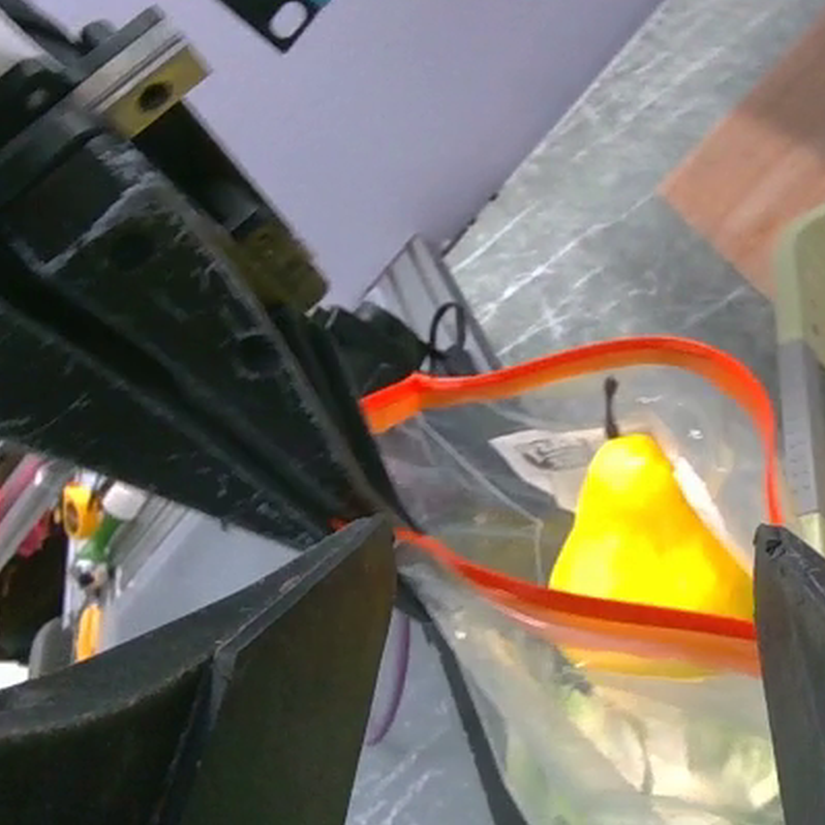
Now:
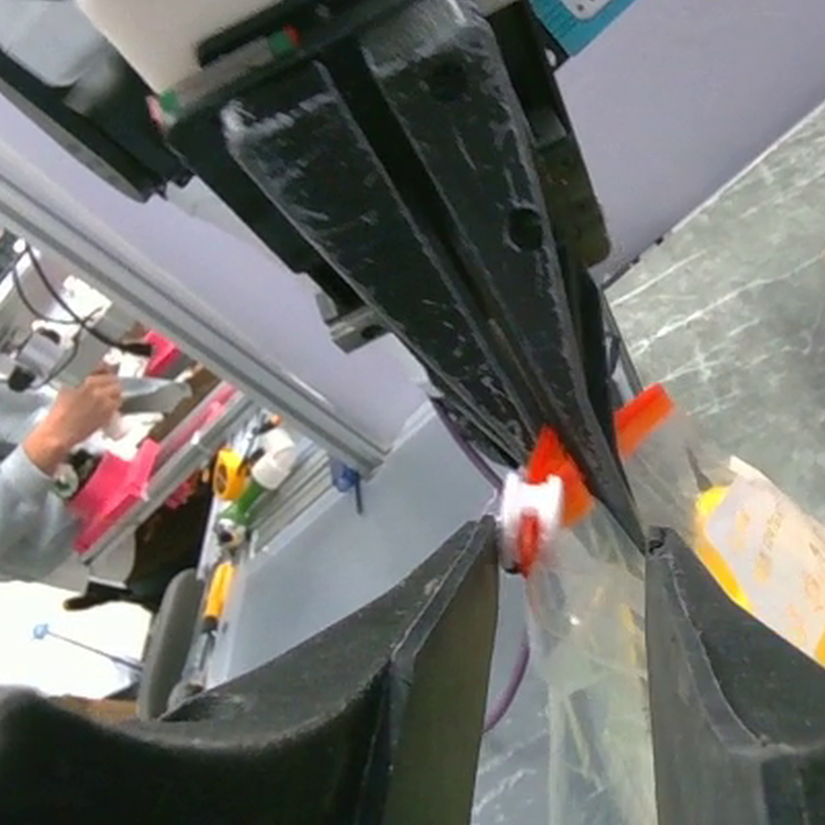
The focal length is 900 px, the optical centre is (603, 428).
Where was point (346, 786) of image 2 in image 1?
on the gripper
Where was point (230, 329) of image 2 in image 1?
hidden
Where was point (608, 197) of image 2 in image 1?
[433, 158]
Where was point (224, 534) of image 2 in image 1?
[83, 576]
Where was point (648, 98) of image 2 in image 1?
[456, 47]
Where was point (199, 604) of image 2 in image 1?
[69, 653]
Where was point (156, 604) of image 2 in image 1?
[26, 660]
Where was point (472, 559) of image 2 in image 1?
on the gripper
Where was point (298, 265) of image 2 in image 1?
moved
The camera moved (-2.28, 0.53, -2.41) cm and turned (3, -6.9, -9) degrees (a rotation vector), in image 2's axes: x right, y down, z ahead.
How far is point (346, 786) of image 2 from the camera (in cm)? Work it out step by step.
Match in image 1: it moves with the camera, so can't triangulate
Depth by eye ≈ 6.4 cm
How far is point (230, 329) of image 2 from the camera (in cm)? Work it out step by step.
Match in image 1: hidden, so can't triangulate
Depth by eye ≈ 82.8 cm
